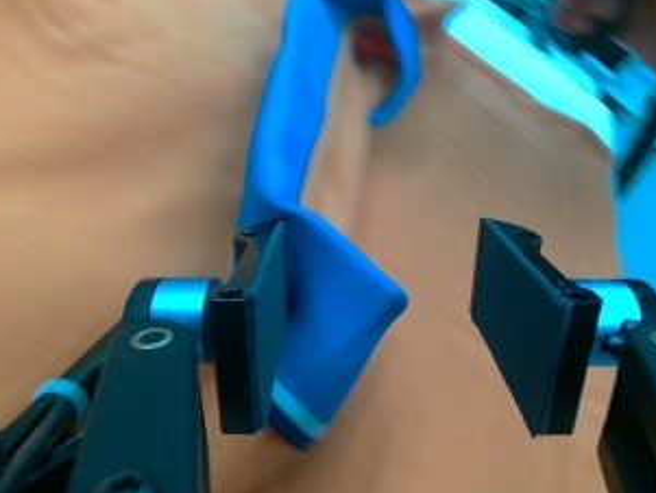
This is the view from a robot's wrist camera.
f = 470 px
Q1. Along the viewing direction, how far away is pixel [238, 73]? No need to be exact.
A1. Approx. 0.21 meters

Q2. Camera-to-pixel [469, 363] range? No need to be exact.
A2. Approx. 0.18 meters

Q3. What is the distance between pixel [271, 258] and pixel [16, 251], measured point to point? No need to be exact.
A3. Approx. 0.08 meters

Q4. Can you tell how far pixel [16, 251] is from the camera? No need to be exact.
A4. Approx. 0.12 meters

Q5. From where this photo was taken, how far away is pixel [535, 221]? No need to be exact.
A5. Approx. 0.26 meters

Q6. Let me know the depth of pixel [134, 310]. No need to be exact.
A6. Approx. 0.08 meters

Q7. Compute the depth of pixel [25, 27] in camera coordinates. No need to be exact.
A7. Approx. 0.17 meters

